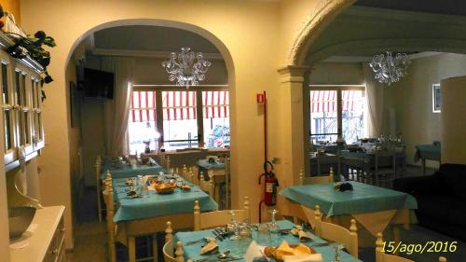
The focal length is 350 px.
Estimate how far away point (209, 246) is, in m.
2.104
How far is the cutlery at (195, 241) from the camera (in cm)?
228.6
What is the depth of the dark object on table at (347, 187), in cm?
357.0
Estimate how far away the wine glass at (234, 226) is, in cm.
230.8
